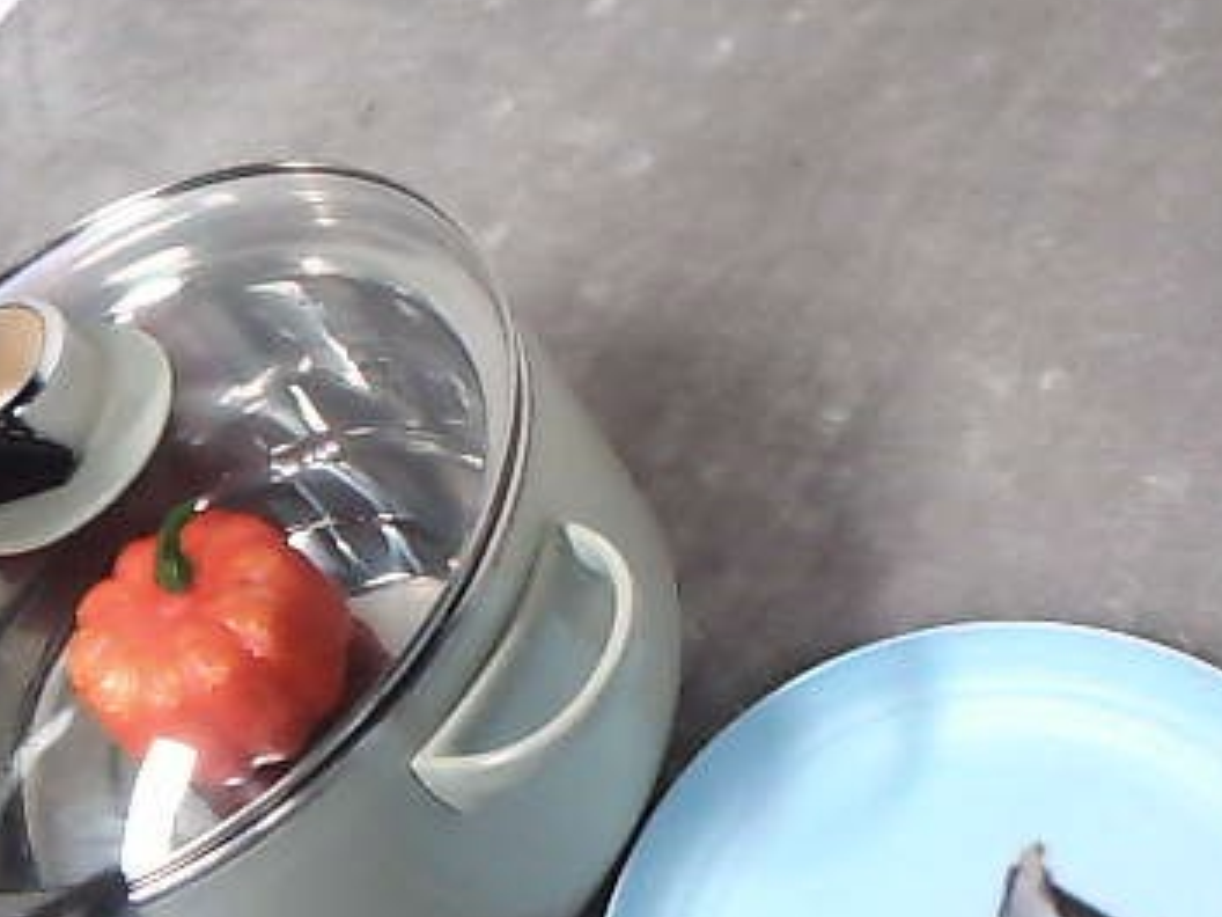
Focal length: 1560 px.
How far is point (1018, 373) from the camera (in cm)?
50.1
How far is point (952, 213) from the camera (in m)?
0.55
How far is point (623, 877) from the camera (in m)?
0.43
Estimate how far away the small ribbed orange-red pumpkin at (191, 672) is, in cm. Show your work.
Actual size ≈ 7.3 cm
Opposite edges: (122, 746), (304, 554)
Size in the image = sqrt((304 - 122)^2 + (746 - 554)^2) = 265 px
Depth = focal length * actual size / size in the image = 1560 * 7.3 / 265 = 43.0 cm
